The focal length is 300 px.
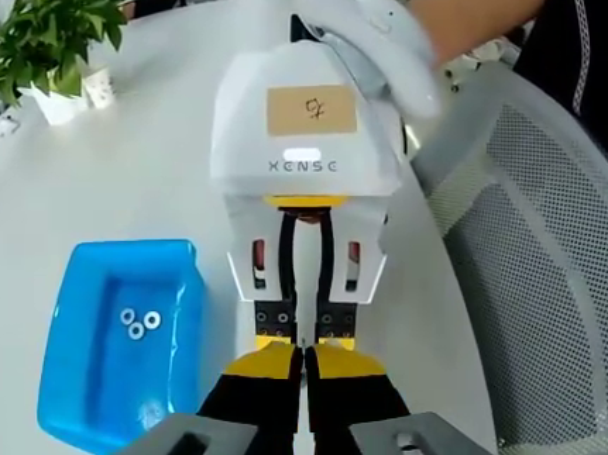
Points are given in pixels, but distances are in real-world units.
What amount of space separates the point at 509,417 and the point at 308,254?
244 mm

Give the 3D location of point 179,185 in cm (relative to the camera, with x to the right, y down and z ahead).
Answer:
(-14.3, -4.8, 32.0)

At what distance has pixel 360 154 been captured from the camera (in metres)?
0.080

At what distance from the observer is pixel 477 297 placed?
9.85 inches

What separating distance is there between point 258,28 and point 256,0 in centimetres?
60.8

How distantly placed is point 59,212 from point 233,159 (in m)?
0.369

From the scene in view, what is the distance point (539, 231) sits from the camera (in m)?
0.201

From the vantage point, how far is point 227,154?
0.276 feet

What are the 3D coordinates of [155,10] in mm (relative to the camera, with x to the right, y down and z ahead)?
(-827, -1191, 1167)

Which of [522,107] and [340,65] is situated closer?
[340,65]

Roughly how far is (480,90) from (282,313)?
288 mm

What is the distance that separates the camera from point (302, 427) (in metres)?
0.175

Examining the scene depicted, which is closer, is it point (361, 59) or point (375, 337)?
point (361, 59)

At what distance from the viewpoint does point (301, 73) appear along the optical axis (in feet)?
0.265

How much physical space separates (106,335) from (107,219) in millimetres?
144

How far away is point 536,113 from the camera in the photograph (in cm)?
19.7

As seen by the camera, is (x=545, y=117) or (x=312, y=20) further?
(x=545, y=117)

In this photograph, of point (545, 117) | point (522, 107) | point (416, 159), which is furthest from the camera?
point (416, 159)

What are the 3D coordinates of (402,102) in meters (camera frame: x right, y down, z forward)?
(0.032, -0.041, 0.087)

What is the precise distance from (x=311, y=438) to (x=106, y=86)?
63.5cm

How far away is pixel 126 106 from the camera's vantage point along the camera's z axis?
0.453 m

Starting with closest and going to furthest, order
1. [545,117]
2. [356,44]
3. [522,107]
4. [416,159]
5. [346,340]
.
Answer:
[356,44] < [346,340] < [545,117] < [522,107] < [416,159]

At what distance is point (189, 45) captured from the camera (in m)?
0.654
